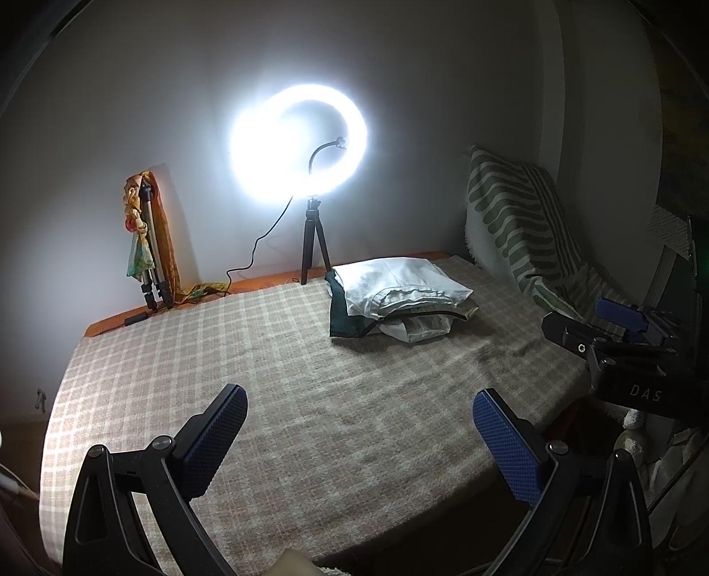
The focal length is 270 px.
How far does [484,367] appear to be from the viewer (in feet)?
1.440

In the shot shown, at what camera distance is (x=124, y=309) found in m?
0.548

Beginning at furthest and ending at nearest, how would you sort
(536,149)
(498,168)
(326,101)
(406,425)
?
1. (536,149)
2. (498,168)
3. (326,101)
4. (406,425)

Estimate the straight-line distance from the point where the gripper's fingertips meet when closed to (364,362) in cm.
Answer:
32.9

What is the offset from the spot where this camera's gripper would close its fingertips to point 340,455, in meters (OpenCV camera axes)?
(-0.022, 0.152, 0.178)

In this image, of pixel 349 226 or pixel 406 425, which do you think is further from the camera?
pixel 349 226

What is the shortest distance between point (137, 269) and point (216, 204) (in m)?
0.250

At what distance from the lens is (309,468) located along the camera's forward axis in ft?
0.950

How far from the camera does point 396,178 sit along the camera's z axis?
0.738 metres

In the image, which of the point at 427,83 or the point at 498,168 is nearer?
the point at 427,83

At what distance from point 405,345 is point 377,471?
0.249 meters

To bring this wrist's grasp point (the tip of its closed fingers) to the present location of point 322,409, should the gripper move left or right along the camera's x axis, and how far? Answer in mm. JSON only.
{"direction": "left", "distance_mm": 50}

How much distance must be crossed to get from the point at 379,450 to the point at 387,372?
0.467ft

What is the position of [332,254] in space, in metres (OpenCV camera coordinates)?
(-0.075, -0.154, 0.780)

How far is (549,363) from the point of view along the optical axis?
0.453m

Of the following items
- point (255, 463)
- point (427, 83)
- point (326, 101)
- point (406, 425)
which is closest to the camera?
point (255, 463)

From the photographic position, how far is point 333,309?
50.3 cm

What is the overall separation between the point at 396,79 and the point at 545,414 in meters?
0.867

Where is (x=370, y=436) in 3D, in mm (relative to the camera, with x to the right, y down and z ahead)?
(16, 172, 335)

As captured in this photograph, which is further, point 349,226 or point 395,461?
point 349,226

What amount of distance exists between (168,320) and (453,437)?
24.53 inches

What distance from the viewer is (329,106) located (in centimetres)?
51.7

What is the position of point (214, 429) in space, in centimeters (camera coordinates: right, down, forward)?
(-5.2, 4.5, 8.3)

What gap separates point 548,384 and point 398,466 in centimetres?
33.2

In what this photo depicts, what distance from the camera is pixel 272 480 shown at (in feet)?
0.886

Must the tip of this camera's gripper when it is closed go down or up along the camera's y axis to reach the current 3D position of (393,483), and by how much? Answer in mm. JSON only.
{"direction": "down", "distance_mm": 177}

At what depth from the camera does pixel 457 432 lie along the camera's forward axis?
0.338m
